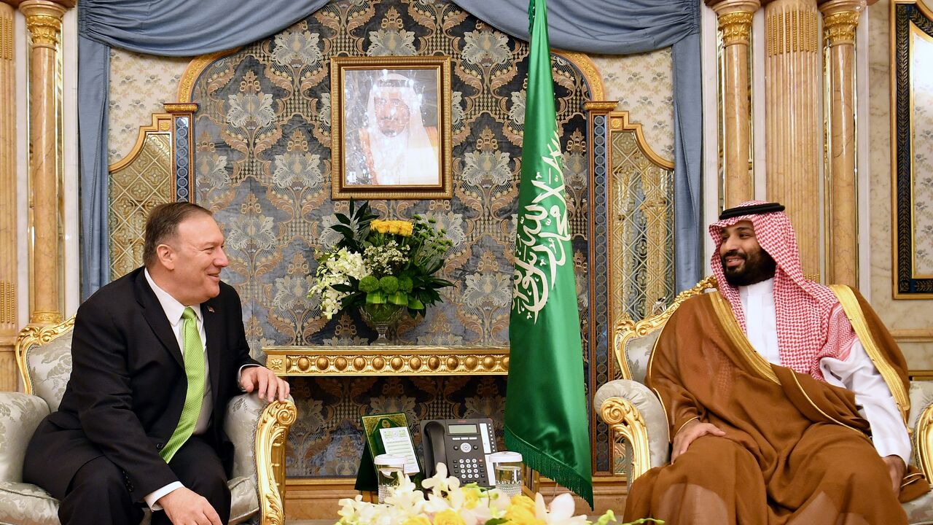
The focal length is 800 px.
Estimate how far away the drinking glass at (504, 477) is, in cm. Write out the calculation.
Endpoints: (508, 450), (508, 496)
Real span: about 15.6 cm
Span in pixels = 496 - 450 = 46 px
Distance from the camera = focal length * real span / span in pixels = 800 * 15.6 / 46 = 271.3 cm
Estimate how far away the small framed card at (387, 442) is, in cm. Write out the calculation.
Endpoints: (377, 414), (377, 492)
Real span: about 29.9 cm
Span in pixels = 492 - 414 = 78 px
Distance from the camera = focal length * real span / span in pixels = 800 * 29.9 / 78 = 306.7 cm
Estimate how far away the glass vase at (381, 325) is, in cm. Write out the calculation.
Endpoints: (359, 312), (404, 312)
Real span: about 22.4 cm
Span in pixels = 404 - 359 = 45 px
Distance from the camera = focal length * real span / span in pixels = 800 * 22.4 / 45 = 398.2 cm
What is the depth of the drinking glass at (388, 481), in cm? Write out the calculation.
Endpoints: (377, 455), (383, 503)
Real span: about 15.7 cm
Span in pixels = sqrt((383 - 377)^2 + (503 - 455)^2) = 48 px
Distance from the camera = focal length * real span / span in pixels = 800 * 15.7 / 48 = 261.7 cm
